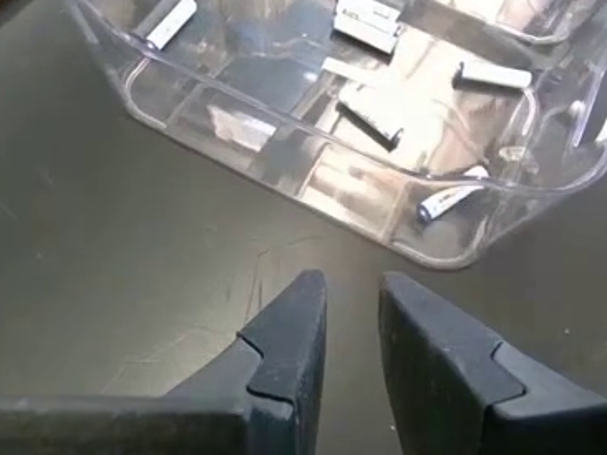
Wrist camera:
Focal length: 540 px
The correct sideways move for the gripper to avoid the silvery-white battery near (475,70) is to the left.
Since the white battery near (176,19) won't move, the silvery-white battery near (475,70) must go to the left in the image to meet it.
The vertical direction in the image that takes the gripper away from the silvery-white battery near (475,70) is down.
